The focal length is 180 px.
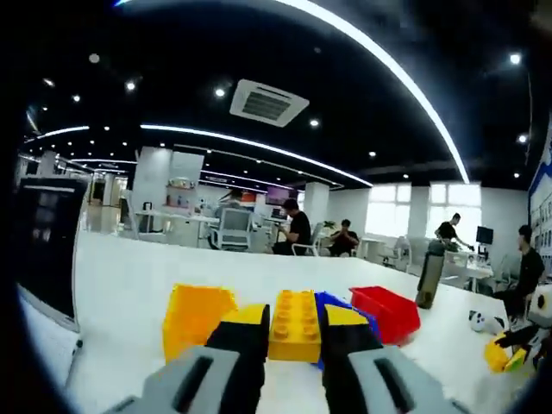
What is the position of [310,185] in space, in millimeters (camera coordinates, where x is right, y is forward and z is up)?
(792, 6179, 1282)

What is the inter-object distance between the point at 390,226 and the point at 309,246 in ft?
11.72

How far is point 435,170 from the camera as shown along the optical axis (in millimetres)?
3328

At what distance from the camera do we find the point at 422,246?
138.6cm

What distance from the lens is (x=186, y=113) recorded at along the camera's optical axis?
2501 mm

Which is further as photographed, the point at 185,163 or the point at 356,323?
the point at 185,163

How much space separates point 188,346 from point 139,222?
4.18 metres

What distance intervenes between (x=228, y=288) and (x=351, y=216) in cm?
595.7

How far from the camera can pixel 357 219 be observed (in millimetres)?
5754

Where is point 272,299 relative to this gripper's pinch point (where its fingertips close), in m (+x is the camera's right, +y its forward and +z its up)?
(-0.042, 0.351, -0.163)

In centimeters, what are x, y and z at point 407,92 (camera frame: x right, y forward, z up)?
(156.6, 152.8, 170.9)

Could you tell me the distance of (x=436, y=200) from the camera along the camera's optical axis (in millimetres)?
3638

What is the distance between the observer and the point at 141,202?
3.29m

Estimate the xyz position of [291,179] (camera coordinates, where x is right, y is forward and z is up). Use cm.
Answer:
(13.5, 612.6, 147.8)

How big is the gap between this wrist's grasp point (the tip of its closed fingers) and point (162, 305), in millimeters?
351

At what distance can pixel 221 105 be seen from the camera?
2.41 m

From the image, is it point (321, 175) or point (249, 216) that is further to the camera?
point (321, 175)

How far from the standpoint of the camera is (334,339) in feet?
0.22

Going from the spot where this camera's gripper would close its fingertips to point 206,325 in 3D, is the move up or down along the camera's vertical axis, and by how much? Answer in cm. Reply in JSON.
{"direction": "down", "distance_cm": 8.9}

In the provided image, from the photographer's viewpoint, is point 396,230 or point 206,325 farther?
point 396,230

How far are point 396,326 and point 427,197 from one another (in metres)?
5.21

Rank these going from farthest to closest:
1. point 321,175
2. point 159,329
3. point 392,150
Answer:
point 321,175 → point 392,150 → point 159,329

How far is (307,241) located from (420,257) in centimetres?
154.6

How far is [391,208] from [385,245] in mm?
1508

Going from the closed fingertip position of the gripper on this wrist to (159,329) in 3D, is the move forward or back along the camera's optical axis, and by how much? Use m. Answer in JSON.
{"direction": "forward", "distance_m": 0.098}

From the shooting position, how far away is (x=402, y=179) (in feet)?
15.13

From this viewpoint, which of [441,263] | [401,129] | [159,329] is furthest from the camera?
[401,129]
